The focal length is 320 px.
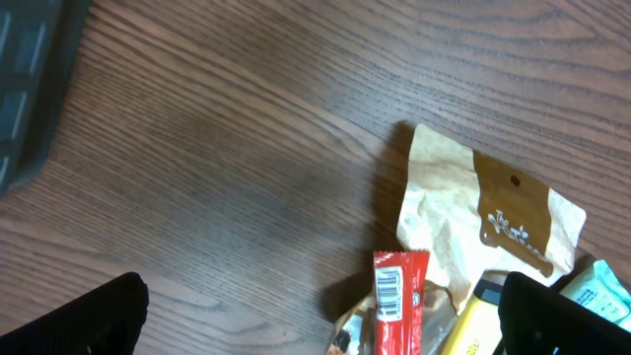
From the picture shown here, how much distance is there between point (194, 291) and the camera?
0.238 m

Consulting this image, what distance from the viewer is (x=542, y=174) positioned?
0.739 feet

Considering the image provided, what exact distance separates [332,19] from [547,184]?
189 millimetres

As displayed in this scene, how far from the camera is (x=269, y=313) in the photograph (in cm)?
24.4

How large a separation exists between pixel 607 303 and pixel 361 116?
0.215 meters

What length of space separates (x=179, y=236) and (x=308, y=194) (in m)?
0.096

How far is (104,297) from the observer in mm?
75

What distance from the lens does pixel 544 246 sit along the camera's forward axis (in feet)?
0.667

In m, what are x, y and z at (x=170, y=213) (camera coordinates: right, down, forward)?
(-0.103, 0.025, 0.224)

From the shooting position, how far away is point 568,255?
216 millimetres

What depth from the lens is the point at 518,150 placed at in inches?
8.70

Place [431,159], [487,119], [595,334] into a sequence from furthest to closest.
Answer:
[487,119], [431,159], [595,334]

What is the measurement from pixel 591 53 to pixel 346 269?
0.219 meters

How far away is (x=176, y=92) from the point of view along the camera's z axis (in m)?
0.206

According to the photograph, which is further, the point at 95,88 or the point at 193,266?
the point at 193,266

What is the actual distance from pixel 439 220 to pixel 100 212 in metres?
0.225

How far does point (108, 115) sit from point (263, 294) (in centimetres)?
16.3

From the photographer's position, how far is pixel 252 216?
226mm

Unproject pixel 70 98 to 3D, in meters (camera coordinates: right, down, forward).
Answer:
(-0.159, -0.052, 0.205)

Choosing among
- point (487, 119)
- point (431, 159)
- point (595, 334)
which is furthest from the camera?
point (487, 119)

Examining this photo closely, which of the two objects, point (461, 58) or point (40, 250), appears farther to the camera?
point (40, 250)

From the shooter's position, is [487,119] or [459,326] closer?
[459,326]

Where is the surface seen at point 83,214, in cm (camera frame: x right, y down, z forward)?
(-16.4, 2.5, 22.3)
